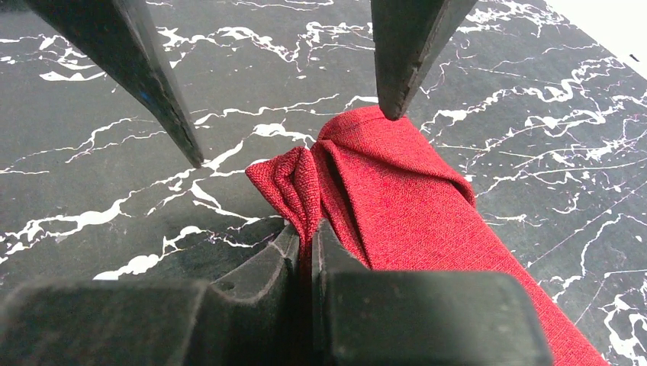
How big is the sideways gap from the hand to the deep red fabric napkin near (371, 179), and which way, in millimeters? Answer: 37 millimetres right.
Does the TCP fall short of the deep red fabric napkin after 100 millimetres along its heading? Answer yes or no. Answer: No.
